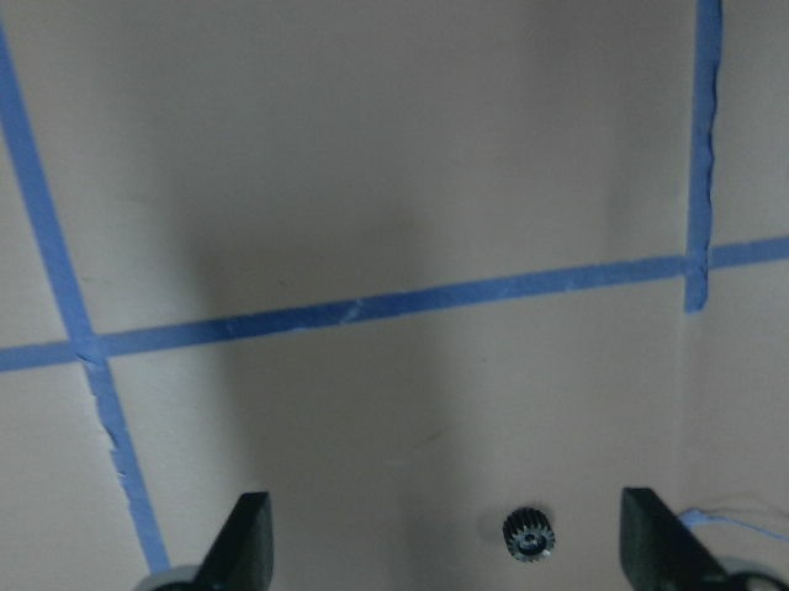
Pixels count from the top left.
To point right at the small toothed gear near (x=530, y=538), I need to shift 48 mm right and 65 mm down.
To line the gripper up with the blue tape near (x=26, y=160), it needs to move 145 mm left.
Looking through the camera, the small toothed gear near (x=530, y=538) is about 263 mm away.
In the gripper's frame, the blue tape near (x=26, y=160) sits relative to its pointing line, up or down, at 101 mm up.
Along the tool axis, the blue tape near (x=26, y=160) sits beyond the tool tip by 53 mm.
